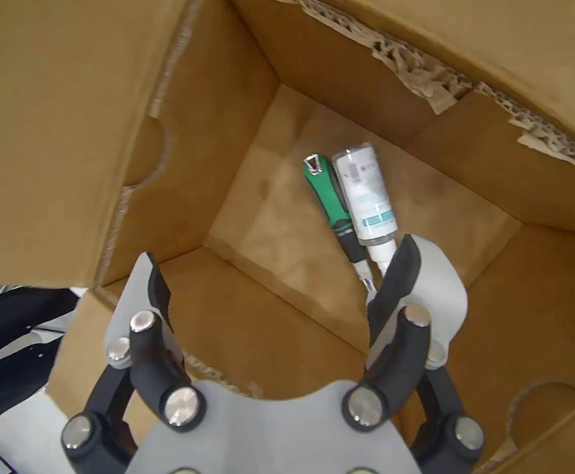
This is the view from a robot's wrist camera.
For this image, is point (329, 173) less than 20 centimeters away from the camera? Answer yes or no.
No.
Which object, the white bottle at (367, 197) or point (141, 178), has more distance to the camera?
Looks like the white bottle at (367, 197).
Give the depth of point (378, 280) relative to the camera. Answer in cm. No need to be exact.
About 29 centimeters.
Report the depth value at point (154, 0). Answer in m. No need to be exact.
About 0.12 meters from the camera.
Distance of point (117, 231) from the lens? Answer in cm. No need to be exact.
19 centimeters.
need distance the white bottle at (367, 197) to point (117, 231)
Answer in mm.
That's roughly 214 millimeters.
